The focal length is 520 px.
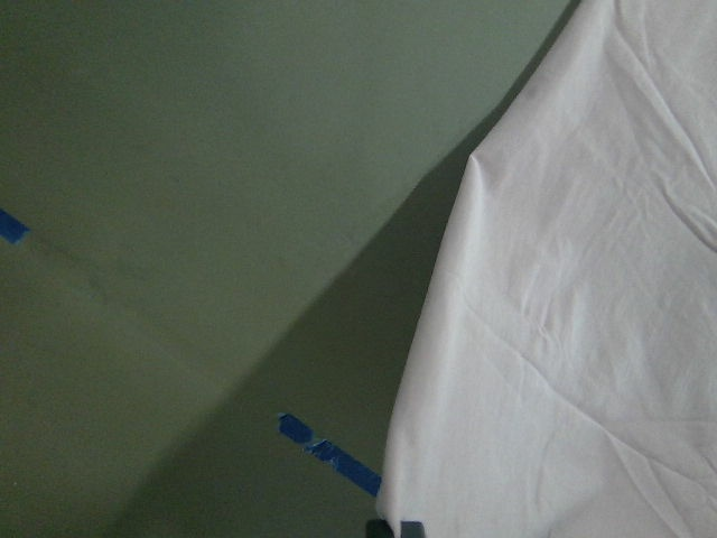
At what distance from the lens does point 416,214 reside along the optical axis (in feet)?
0.846

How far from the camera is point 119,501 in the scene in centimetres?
24.6

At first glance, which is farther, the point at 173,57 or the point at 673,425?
the point at 673,425

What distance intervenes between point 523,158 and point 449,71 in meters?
0.057

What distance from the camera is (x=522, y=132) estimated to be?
0.262 m

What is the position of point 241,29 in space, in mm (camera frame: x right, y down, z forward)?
(-55, -114, 245)

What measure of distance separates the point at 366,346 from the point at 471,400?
0.057 m

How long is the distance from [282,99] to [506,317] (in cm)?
15.3

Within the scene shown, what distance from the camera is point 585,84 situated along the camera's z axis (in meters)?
0.265

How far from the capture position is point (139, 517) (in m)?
0.247

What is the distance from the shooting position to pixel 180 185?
0.244m

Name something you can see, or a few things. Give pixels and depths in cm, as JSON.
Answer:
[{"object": "shirt", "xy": [582, 314], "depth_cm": 26.8}]

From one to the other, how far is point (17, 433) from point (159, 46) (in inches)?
7.50

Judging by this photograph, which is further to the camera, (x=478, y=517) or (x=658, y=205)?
(x=658, y=205)

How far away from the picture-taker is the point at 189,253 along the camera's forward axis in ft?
0.807

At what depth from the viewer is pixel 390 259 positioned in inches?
10.13

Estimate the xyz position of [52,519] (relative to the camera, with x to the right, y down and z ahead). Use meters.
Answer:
(-0.144, 0.116, 0.243)
